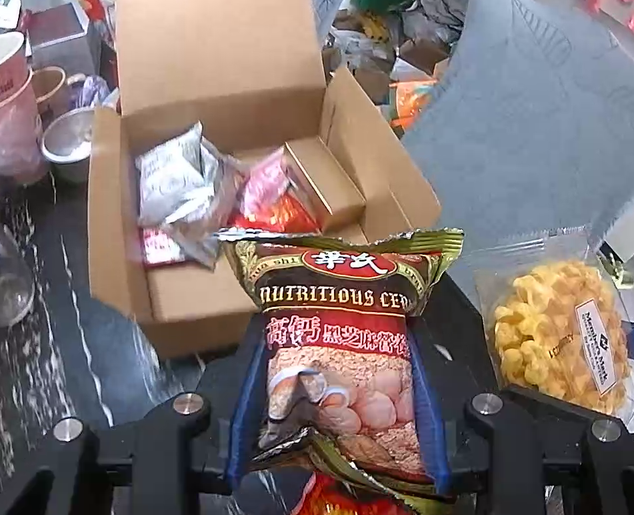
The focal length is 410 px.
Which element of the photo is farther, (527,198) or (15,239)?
(527,198)

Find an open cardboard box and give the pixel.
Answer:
[202, 302]

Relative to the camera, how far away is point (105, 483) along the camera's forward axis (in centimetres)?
6.8

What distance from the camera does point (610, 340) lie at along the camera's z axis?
0.145 m

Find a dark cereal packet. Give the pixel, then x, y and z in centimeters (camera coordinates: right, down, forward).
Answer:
(345,342), at (0.7, 2.1, 10.2)

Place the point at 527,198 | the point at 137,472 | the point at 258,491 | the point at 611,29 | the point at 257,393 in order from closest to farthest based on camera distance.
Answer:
1. the point at 137,472
2. the point at 257,393
3. the point at 258,491
4. the point at 527,198
5. the point at 611,29

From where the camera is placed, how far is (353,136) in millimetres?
403

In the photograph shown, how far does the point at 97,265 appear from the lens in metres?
0.254

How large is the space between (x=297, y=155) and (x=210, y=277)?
0.507 ft

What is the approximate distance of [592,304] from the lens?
0.488 ft

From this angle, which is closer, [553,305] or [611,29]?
[553,305]

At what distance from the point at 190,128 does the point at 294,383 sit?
1.277 ft

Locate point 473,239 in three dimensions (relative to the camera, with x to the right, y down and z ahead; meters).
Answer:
(0.268, -0.028, 0.668)

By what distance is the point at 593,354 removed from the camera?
0.139m

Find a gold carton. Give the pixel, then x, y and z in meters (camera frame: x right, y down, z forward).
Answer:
[329,181], at (0.012, -0.076, 0.409)

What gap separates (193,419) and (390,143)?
32.0 centimetres

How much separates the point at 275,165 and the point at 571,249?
34.5 centimetres

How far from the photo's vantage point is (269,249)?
4.78 inches

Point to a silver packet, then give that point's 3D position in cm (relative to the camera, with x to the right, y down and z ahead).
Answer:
(175, 181), at (-13.4, -6.9, 36.7)

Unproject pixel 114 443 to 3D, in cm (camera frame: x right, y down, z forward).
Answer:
(-4.2, 3.9, 7.2)

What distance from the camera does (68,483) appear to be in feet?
0.180
